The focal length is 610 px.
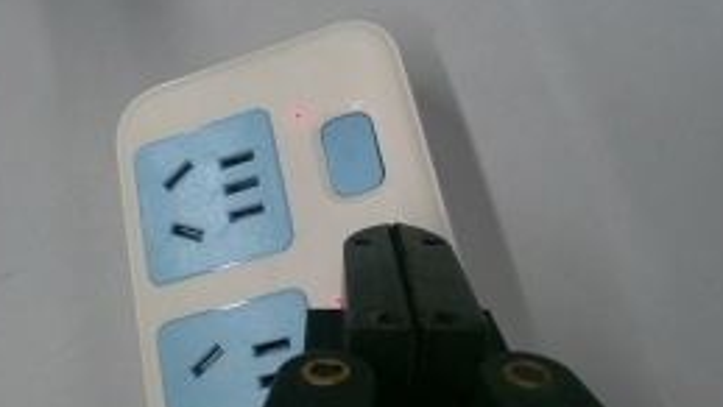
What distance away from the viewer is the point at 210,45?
0.18 m

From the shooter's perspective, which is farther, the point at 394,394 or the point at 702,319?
the point at 702,319

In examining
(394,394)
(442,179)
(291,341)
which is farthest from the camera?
(442,179)

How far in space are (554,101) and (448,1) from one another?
0.04 metres

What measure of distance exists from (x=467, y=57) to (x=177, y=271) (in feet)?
0.30

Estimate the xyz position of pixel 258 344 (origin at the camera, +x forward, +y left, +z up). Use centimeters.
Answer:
(12.2, 2.1, -2.9)

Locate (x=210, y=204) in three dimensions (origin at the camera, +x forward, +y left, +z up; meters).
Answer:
(0.133, 0.034, 0.000)

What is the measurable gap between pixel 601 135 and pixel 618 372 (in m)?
0.06

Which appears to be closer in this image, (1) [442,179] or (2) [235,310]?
(2) [235,310]

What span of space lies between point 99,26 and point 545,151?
0.467ft

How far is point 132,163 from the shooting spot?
0.14 m

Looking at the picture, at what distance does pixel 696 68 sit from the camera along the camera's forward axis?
15.0 centimetres

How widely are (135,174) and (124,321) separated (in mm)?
48

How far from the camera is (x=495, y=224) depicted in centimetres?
14.9

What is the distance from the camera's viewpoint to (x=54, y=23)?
0.643 feet

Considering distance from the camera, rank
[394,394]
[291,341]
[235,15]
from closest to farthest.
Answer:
[394,394]
[291,341]
[235,15]

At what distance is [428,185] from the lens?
0.12m

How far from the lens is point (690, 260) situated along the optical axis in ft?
0.45

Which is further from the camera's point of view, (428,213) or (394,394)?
(428,213)

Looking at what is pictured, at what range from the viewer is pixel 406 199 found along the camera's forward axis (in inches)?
4.93

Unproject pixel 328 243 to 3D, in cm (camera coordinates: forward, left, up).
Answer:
(12.5, 0.7, -0.8)

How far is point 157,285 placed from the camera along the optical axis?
0.13 m

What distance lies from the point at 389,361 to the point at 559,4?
0.12 m
